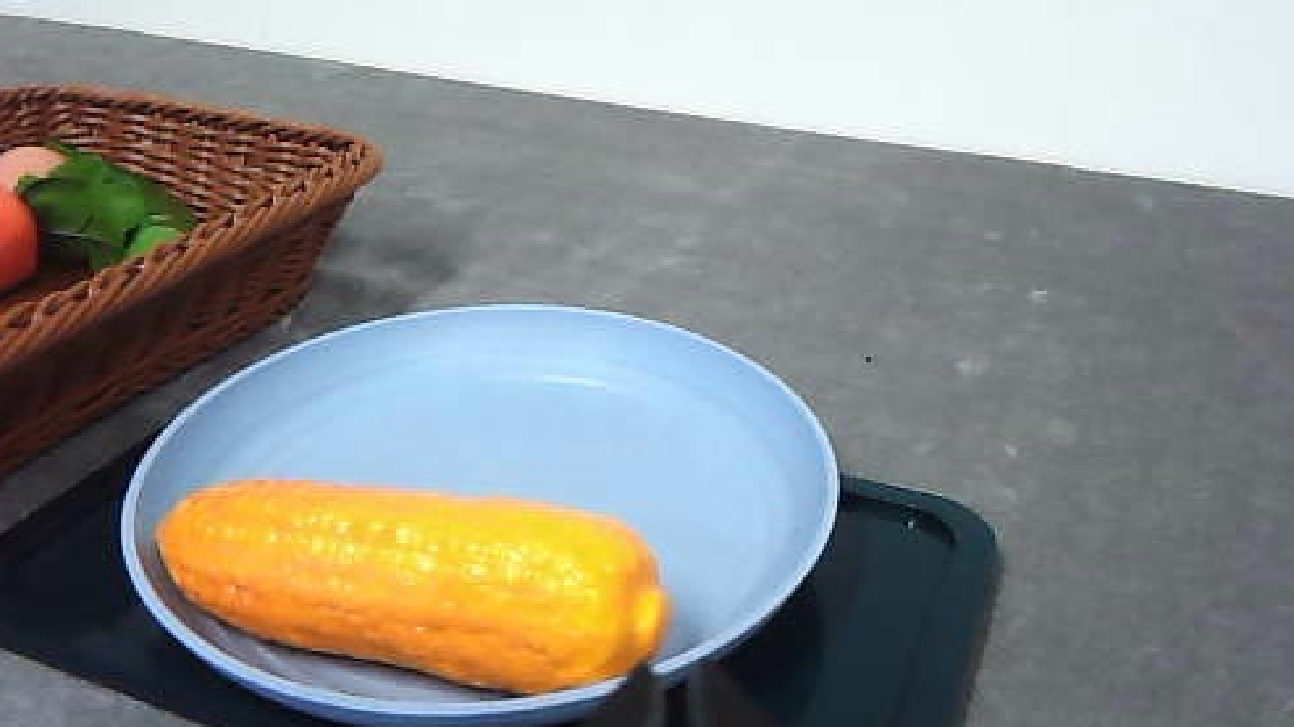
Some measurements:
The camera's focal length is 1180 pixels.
Compare the flat black tray with the light-blue plate: which one is closer to the camera? Reply in plain English. Answer: Looking at the flat black tray and the light-blue plate, the camera sits closer to the flat black tray.
Is the orange-yellow corn small enough across to fit a 56 mm opening? Answer yes or no. Answer: yes
Now determine: the orange-yellow corn or the brown wicker basket, which is farther from the camera? Reply in plain English. Answer: When the orange-yellow corn and the brown wicker basket are compared by camera distance, the farther is the brown wicker basket.
How long would the orange-yellow corn be if I held it up to a ruler? In mm, please. Reply in plain English. Answer: A ruler laid along the orange-yellow corn would read about 129 mm.
